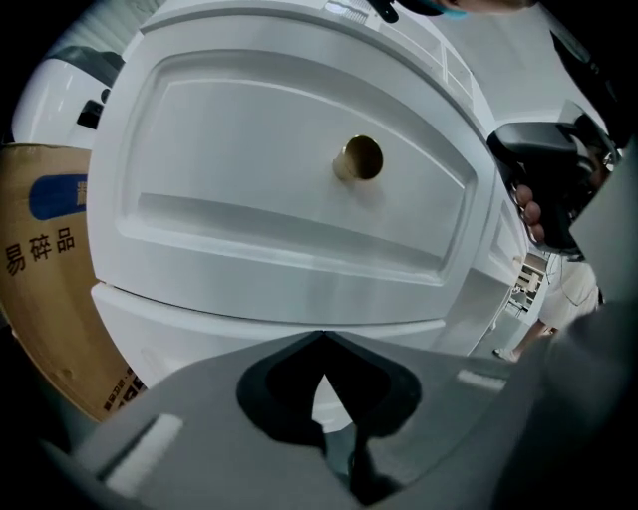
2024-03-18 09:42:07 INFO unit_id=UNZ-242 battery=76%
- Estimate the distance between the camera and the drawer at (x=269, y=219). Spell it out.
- seven centimetres
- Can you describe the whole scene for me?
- A fisheye view looks at a white panelled furniture front with a round gold-coloured knob, with a dark gripper at the bottom of the view. A brown cardboard box with Chinese writing is on the left, and a hand is visible near a black device on the right. Another person in light clothing can be partly seen in the background.
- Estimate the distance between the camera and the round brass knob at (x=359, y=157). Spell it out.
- six centimetres
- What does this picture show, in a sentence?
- It shows a wide, rounded view of a gripper in front of a white panelled furniture front with a gold-coloured knob, with a cardboard box beside it.
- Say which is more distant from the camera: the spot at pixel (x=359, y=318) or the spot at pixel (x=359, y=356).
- the spot at pixel (x=359, y=318)
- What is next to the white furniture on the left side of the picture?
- A brown cardboard box with Chinese characters printed on it is next to the white furniture.
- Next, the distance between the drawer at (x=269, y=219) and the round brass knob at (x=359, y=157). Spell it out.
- five centimetres
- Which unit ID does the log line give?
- The log line gives the unit ID UNZ-242.
